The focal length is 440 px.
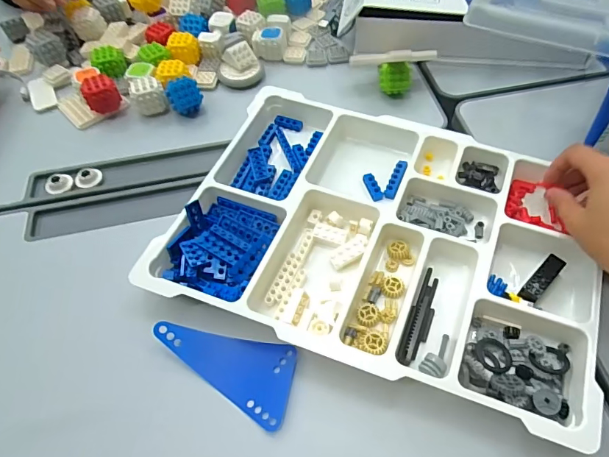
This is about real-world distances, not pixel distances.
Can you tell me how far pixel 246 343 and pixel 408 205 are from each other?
7.79 inches

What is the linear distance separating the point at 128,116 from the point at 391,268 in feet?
1.24

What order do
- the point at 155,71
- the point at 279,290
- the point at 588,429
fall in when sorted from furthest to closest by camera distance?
the point at 155,71, the point at 279,290, the point at 588,429

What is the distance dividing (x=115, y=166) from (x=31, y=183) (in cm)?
8.6

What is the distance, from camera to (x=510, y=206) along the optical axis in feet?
1.32

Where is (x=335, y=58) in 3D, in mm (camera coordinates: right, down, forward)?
(42, -221, 582)

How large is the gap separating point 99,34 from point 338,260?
0.47 meters

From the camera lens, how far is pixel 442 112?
1.685 ft

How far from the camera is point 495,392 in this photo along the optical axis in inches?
12.34

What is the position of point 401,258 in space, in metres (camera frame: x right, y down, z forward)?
(0.089, 0.028, 0.392)

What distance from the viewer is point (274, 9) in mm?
630

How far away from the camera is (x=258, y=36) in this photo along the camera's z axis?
1.919 feet

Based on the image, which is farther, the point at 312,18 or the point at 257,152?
the point at 312,18

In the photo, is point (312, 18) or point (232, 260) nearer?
point (232, 260)

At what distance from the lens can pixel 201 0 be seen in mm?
626

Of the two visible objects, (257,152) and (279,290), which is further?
(257,152)

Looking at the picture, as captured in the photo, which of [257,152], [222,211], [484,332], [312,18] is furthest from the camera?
[312,18]

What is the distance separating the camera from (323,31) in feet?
2.01

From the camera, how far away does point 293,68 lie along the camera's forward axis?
0.58m

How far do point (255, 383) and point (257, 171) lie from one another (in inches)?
8.53

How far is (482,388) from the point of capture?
317mm

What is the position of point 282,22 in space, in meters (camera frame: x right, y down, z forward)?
(-0.027, -0.272, 0.599)

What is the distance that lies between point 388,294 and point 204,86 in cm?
35.9
